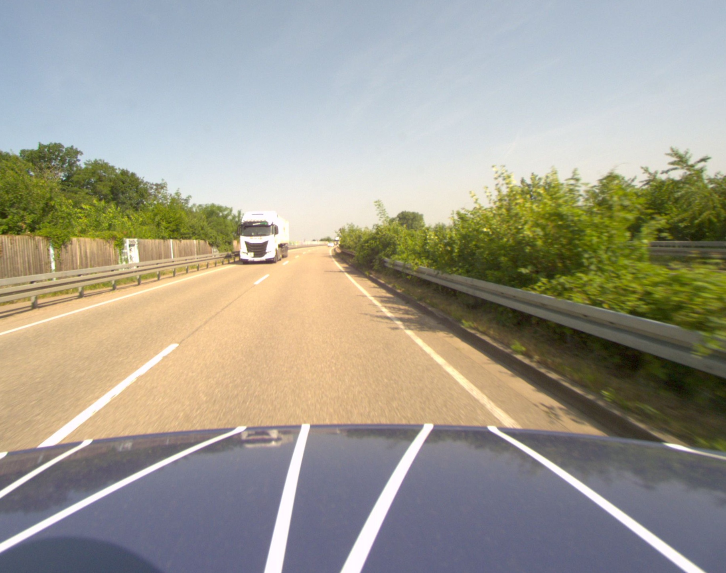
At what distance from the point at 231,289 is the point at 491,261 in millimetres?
9136

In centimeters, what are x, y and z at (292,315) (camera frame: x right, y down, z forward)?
(-165, 65, 811)

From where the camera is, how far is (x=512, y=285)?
18.9ft

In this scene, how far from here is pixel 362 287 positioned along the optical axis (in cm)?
1305

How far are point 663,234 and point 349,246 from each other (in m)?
22.5

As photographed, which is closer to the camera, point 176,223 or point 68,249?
point 68,249

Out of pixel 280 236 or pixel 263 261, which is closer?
pixel 263 261

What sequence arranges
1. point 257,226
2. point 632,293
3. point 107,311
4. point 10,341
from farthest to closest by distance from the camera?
point 257,226 > point 107,311 > point 10,341 > point 632,293

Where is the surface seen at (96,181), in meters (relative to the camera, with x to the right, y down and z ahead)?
(-41.17, -15.82, 48.66)

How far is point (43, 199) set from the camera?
12.1 meters

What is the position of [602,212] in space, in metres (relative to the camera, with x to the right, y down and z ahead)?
(3.04, -0.99, 5.23)

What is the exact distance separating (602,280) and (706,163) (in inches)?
710

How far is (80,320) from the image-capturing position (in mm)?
7587

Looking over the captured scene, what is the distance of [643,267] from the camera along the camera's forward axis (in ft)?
15.7

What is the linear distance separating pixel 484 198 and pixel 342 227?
28793 millimetres

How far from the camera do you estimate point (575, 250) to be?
213 inches

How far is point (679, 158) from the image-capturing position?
1828 cm

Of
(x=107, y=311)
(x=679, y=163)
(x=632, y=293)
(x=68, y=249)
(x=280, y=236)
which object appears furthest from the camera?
(x=280, y=236)

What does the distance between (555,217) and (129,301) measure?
10.9 meters

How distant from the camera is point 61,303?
1038 cm

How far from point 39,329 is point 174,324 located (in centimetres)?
285

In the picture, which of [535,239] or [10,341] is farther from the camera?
[10,341]

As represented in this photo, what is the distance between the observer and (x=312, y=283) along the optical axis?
14120mm
